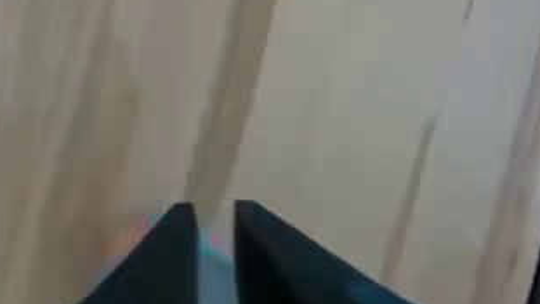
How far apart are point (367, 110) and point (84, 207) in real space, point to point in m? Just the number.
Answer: 0.117
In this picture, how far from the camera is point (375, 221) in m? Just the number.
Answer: 0.237
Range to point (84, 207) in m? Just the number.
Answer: 0.205
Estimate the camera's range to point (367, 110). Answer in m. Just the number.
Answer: 0.232
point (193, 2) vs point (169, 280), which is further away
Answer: point (193, 2)
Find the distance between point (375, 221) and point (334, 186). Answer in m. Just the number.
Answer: 0.022
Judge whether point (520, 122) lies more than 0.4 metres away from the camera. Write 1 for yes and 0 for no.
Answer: 0
